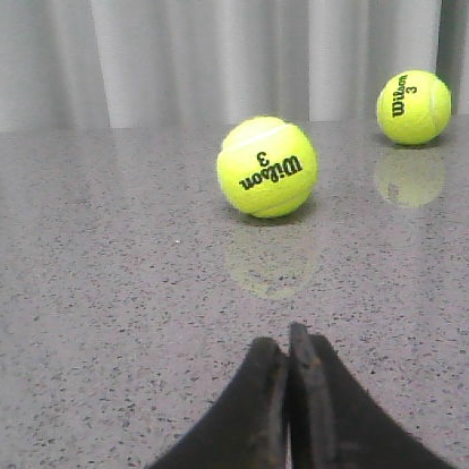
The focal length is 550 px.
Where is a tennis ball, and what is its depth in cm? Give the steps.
Pixel: (266, 159)
Endpoints: (216, 167), (316, 167)
Size in the image = 316 - 216 = 100 px
Physical size ≈ 6.6 cm
Distance from the camera = focal length · physical size / size in the image = 550 · 6.6 / 100 = 36.3 cm
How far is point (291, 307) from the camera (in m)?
0.283
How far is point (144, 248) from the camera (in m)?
0.355
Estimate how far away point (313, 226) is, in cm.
37.6
